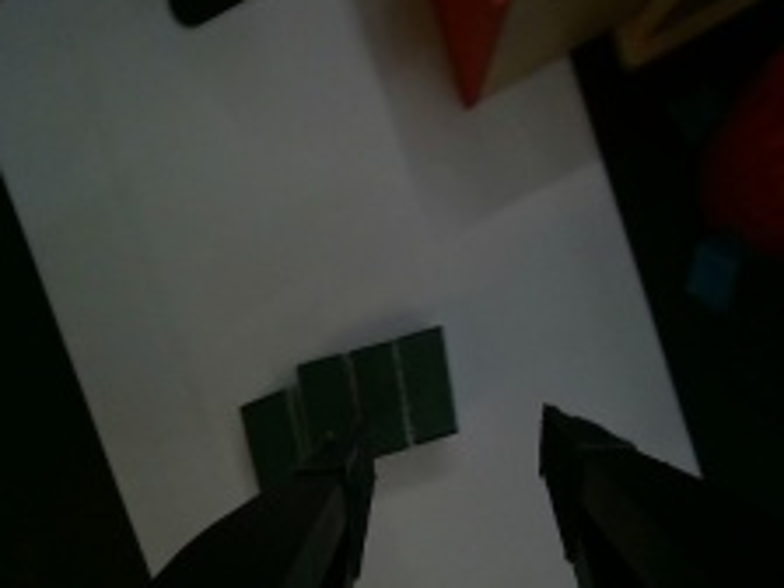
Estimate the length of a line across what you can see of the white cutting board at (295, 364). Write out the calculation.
Real size ≈ 27.9 cm
Edge pixels: (103, 436), (624, 241)
Size in pixels = √((624 - 103)² + (436 - 241)²) = 556 px
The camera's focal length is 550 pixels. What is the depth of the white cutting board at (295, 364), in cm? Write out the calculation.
Distance from the camera = focal length · real size / size in pixels = 550 · 27.9 / 556 = 27.6 cm
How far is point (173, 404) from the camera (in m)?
0.27
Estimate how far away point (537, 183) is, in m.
0.29
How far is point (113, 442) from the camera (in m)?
0.27
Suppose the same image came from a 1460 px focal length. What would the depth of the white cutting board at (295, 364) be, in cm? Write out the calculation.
Distance from the camera = focal length · real size / size in pixels = 1460 · 27.9 / 556 = 73.3 cm
